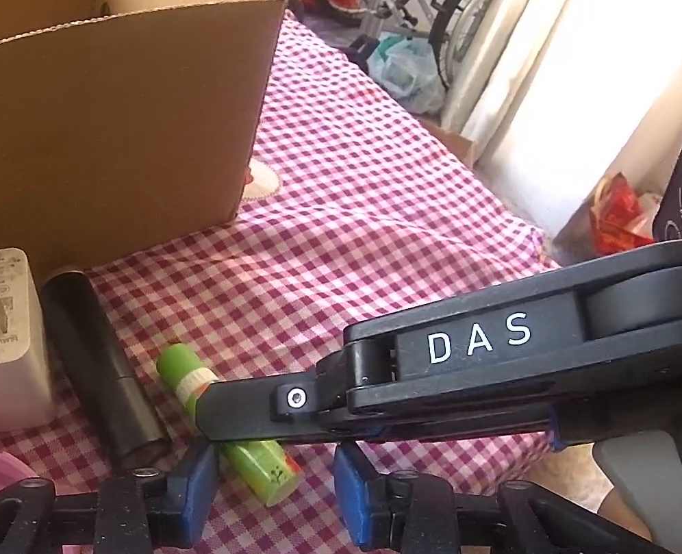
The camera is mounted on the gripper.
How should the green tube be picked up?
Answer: Grip gently across its middle.
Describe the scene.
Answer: A black gripper reaches over a surface covered in checked fabric, where a few small items lie near a cardboard box. Plastic bags and part of a wheel can be seen in the background.
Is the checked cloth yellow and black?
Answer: No, it's pinkish-purple and white.
Depth estimate for the green glue stick at x=257, y=461, please. [mm]
Answer: About 138 mm.
Work out how far the surface at x=596, y=93 is from the camera's viewpoint. [mm]
Answer: About 898 mm.
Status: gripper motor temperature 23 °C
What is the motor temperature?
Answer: The gripper motor is at 23 °C.
Compare the depth of the open cardboard box at x=17, y=105 and the black cylinder at x=103, y=359; which is closer to the camera?
Answer: The open cardboard box.
Distance of the surface at x=165, y=416 from the lens (mm)?
Answer: About 160 mm.
